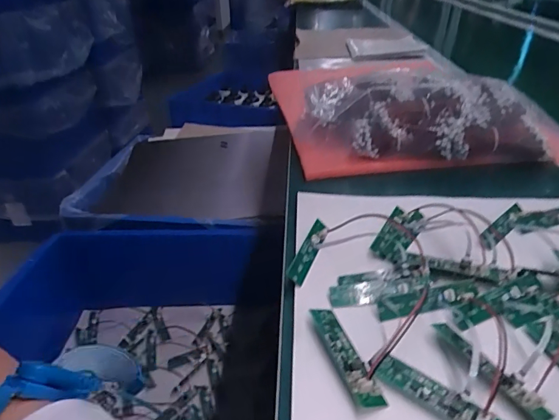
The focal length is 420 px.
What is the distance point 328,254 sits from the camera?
378 millimetres

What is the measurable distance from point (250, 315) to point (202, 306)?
0.348ft

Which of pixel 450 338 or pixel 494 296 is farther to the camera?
pixel 494 296

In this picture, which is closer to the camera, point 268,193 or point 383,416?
point 383,416

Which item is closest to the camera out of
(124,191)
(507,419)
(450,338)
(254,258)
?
(507,419)

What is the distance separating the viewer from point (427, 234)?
0.408 m

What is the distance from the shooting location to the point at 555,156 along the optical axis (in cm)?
55.2

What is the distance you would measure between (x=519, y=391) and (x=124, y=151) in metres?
1.053

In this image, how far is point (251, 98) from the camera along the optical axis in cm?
180.2

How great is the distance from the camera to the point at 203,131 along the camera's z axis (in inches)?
44.77

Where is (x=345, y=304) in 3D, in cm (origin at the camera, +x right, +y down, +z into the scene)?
(5.3, 7.5, 33.9)

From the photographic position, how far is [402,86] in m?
0.571

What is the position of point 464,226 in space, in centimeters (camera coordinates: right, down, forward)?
(16.8, 1.5, 38.3)

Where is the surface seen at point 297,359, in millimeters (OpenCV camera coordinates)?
(12, 103, 293)

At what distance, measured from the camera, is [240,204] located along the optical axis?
1.067 m

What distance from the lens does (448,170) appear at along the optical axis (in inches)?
21.02

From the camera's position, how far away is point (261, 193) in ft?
3.478

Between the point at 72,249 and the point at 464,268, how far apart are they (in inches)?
26.19

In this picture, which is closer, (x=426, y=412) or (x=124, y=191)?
(x=426, y=412)

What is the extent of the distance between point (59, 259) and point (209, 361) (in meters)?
0.326

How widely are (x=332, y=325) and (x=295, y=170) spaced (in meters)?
0.296

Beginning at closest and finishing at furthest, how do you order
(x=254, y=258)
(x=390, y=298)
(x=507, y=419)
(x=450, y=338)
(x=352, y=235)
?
(x=507, y=419) → (x=450, y=338) → (x=390, y=298) → (x=352, y=235) → (x=254, y=258)
